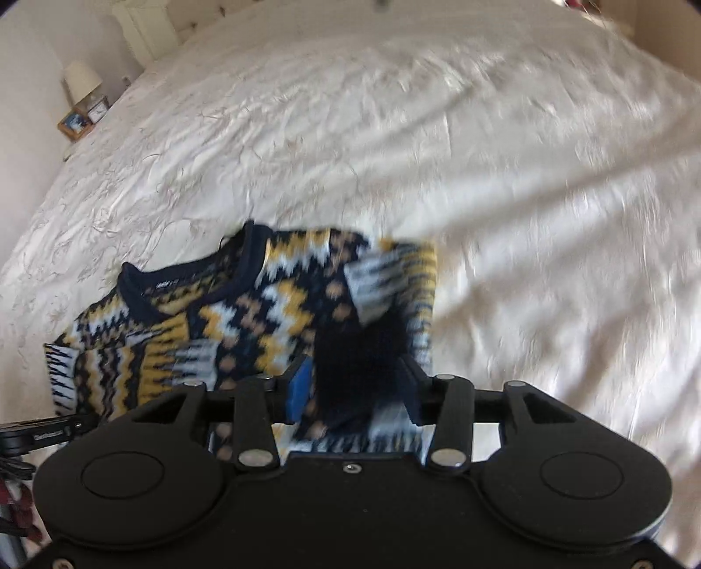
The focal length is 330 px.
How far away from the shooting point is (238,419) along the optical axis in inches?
2.76

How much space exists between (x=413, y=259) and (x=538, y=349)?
115 millimetres

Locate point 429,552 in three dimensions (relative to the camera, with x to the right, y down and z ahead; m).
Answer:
(0.011, 0.038, 0.035)

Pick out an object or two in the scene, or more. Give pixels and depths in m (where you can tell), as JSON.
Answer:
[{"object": "sweater", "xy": [246, 324], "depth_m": 0.253}, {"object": "bedspread", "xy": [482, 153], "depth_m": 0.301}, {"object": "lamp", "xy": [81, 79]}, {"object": "black bar", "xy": [39, 433]}]

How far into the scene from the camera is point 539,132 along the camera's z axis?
0.30 m

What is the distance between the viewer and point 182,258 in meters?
0.33

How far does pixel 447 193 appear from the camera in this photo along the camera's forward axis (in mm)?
282

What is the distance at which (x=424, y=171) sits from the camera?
0.995 feet

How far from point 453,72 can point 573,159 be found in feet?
0.84

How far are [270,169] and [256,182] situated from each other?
0.02 meters

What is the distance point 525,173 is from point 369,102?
0.24m

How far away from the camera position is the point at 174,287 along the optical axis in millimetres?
303

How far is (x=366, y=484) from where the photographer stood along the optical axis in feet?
0.17

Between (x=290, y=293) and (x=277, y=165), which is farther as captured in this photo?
(x=277, y=165)

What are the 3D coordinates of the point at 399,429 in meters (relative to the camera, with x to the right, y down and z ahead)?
(0.026, 0.084, 0.184)

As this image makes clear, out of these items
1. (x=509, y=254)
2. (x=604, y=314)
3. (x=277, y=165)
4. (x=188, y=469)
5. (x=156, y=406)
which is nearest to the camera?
(x=188, y=469)

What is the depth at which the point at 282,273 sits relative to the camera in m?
0.28

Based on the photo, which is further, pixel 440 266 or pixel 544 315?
pixel 440 266
